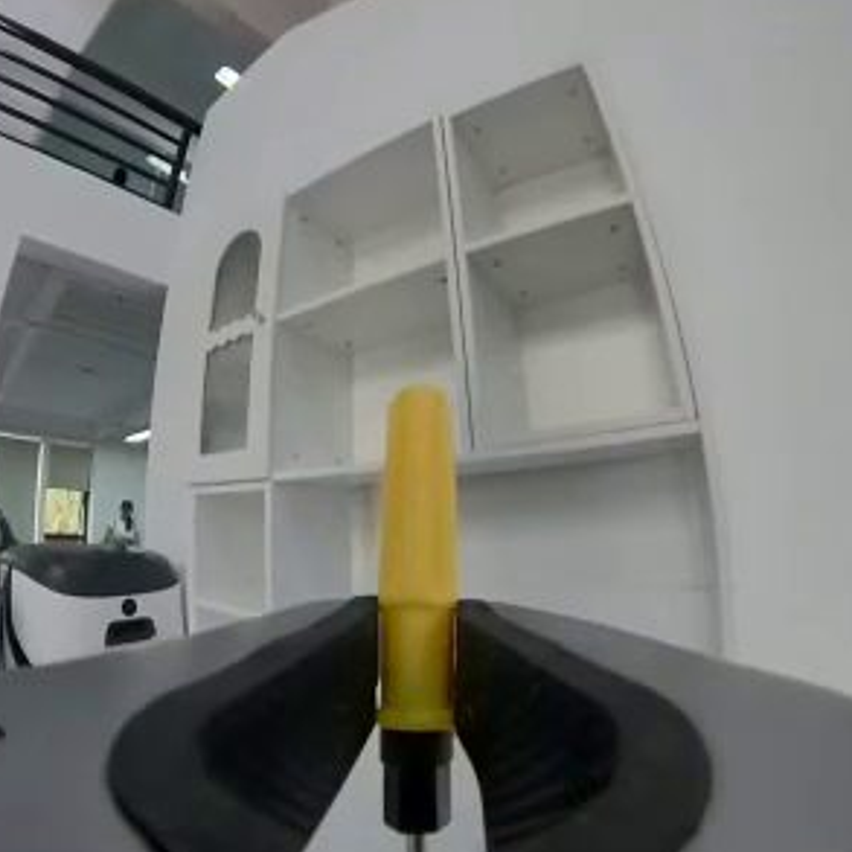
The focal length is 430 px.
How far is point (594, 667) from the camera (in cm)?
6.8
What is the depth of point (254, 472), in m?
0.781
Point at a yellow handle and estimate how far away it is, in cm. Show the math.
Pixel: (420, 466)
Opposite edges: (382, 559), (455, 559)
Size in pixels = 455 − 382 = 73 px
Physical size ≈ 2.0 cm
Distance = focal length × physical size / size in pixels = 430 × 2.0 / 73 = 11.8 cm
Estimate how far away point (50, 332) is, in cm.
265.1
